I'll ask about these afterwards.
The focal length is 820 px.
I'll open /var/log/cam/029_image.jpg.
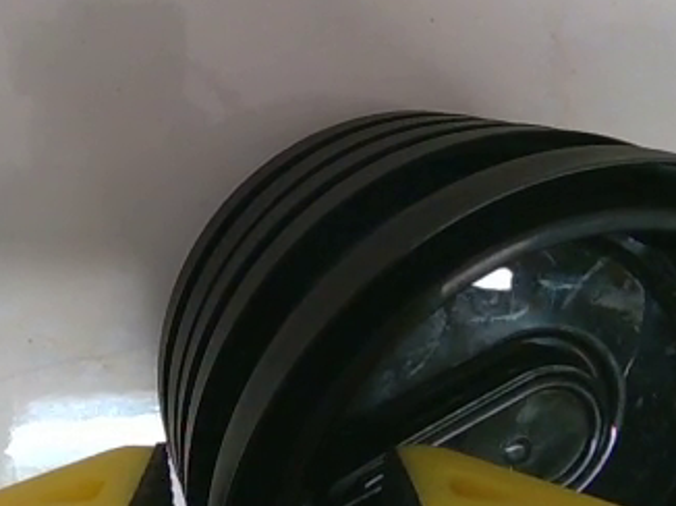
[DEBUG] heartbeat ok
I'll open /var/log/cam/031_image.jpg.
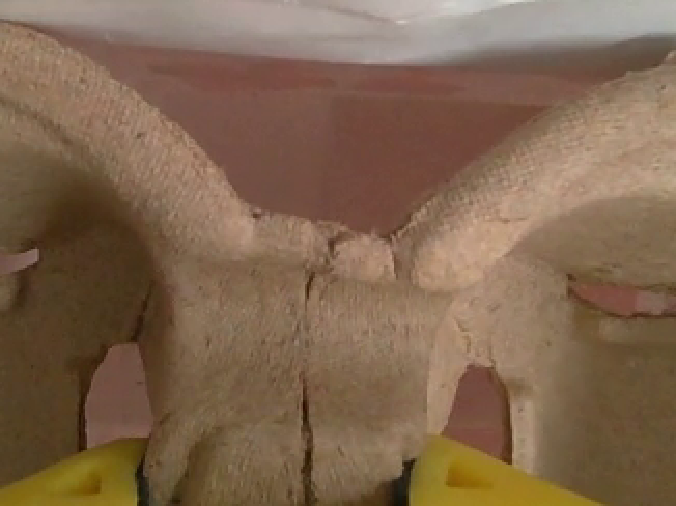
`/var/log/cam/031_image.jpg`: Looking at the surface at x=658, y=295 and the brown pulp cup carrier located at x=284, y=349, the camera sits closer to the brown pulp cup carrier located at x=284, y=349.
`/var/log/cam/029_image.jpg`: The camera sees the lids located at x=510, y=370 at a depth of 118mm.
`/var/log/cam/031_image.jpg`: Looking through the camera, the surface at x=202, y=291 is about 80mm away.
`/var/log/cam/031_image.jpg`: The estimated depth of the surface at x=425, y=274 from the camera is 79mm.
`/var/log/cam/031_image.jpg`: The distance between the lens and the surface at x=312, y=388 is 81mm.
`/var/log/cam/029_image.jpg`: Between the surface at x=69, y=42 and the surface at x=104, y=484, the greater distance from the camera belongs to the surface at x=69, y=42.
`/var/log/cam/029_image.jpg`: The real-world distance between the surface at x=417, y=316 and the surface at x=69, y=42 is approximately 89mm.
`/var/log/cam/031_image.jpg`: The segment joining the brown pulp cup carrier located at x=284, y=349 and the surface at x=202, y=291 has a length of 10mm.
